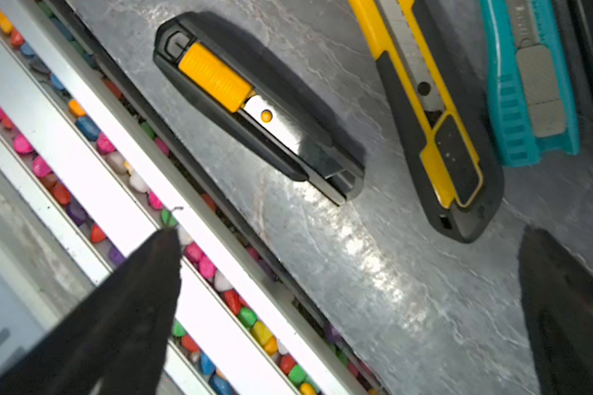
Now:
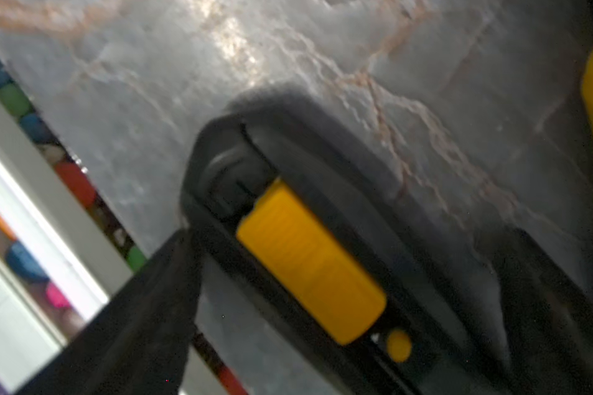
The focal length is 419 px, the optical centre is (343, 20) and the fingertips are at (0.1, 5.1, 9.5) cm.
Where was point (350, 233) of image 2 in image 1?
[231, 60]
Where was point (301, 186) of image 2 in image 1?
[206, 41]
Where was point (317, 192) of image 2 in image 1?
[214, 43]
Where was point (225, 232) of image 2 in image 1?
[174, 70]
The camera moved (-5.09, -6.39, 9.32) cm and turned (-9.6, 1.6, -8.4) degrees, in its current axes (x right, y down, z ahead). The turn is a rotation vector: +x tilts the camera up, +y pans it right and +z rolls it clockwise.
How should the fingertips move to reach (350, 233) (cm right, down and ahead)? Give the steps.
In image 1: (231, 60)
Lens distortion: small
Without the rotation = (231, 60) rotated by (9.6, -1.6, 8.4) degrees = (219, -28)
Parallax in y = -28 − 233 = -261 px
Pixels from centre = -28 − 20 = -48 px
Depth = (focal length × move down − pixels from centre × move ahead) ÷ parallax = (419 × (-6.39) − (-48) × 9.32) ÷ (-261) = (-2677.41 − (-447.36)) ÷ (-261) = -2230.05 ÷ (-261) = 8.5 cm
Right of the camera ≈ 0.1 cm
Down from the camera ≈ 4.1 cm
Offset = (right, down, depth) − fingertips = (0.1, 4.1, 8.5) − (0.1, 5.1, 9.5) = (0.0, -1.0, -1.0) cm
Would the fingertips close on that exact spot? maybe
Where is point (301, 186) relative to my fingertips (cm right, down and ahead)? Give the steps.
In image 1: (206, 41)
Lens distortion: small
Without the rotation = (206, 41) rotated by (9.6, -1.6, 8.4) degrees = (195, -51)
Parallax in y = -51 − 186 = -237 px
Pixels from centre = -51 − 20 = -71 px
Depth = (focal length × move down − pixels from centre × move ahead) ÷ parallax = (419 × (-6.39) − (-71) × 9.32) ÷ (-237) = (-2677.41 − (-661.72)) ÷ (-237) = -2015.69 ÷ (-237) = 8.5 cm
Right of the camera ≈ -0.9 cm
Down from the camera ≈ 3.2 cm
Offset = (right, down, depth) − fingertips = (-0.9, 3.2, 8.5) − (0.1, 5.1, 9.5) = (-1.0, -1.9, -1.0) cm
Would the fingertips close on that exact spot? no
